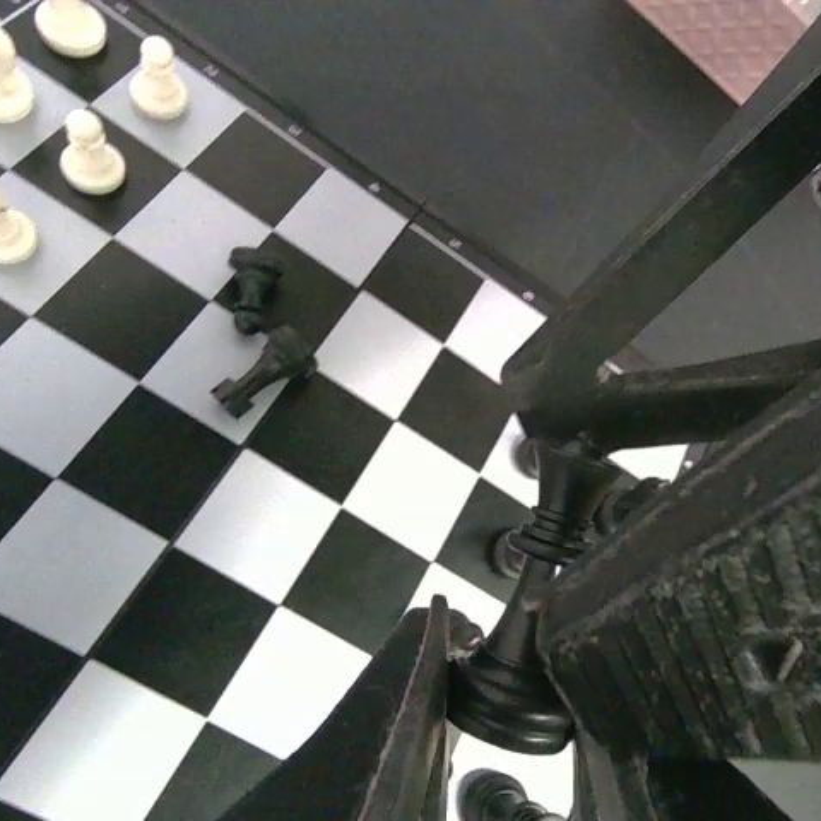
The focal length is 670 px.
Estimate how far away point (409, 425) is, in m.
0.209
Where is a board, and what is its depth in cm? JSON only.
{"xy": [187, 573], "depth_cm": 17.3}
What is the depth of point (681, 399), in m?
0.105
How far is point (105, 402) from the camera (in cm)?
17.7
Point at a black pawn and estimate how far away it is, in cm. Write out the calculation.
Location: (259, 269)
Endpoints: (255, 249), (261, 327)
Size in the image = √((261 - 255)² + (327 - 249)²) = 78 px
Physical size ≈ 2.2 cm
Distance from the camera = focal length × physical size / size in the image = 670 × 2.2 / 78 = 18.9 cm
